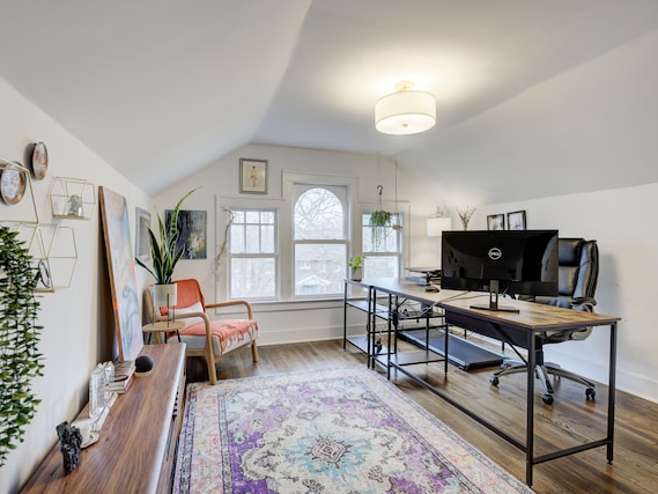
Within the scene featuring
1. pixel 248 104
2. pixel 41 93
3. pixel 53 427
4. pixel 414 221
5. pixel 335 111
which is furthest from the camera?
pixel 414 221

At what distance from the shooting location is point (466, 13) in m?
1.79

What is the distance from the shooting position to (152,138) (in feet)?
6.99

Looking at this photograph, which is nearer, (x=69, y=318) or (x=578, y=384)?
(x=69, y=318)

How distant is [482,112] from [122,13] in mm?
2986

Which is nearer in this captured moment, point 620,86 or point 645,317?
point 620,86

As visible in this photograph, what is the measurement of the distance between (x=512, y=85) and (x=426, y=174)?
6.84 feet

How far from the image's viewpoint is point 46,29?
859mm

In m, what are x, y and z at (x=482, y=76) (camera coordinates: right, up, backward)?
(1.07, 1.18, -2.50)

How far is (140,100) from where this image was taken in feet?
5.19

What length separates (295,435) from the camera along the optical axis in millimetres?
2284

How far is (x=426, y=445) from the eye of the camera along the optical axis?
85.7 inches

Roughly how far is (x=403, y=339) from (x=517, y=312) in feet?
8.18

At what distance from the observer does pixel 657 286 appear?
286 centimetres

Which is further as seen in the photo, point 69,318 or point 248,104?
point 248,104

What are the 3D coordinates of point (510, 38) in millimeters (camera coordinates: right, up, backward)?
(1021, 1170, -2026)

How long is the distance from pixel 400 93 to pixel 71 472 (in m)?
2.52

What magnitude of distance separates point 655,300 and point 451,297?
5.60 feet

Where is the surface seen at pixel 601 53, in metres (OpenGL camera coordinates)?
(1.64, 1.16, -2.17)

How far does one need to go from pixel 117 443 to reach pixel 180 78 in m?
1.56

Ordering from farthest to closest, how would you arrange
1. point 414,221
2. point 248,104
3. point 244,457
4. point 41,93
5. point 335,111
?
1. point 414,221
2. point 335,111
3. point 248,104
4. point 244,457
5. point 41,93

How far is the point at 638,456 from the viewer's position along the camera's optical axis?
2.10 m

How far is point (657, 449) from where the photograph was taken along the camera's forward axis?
7.10 feet
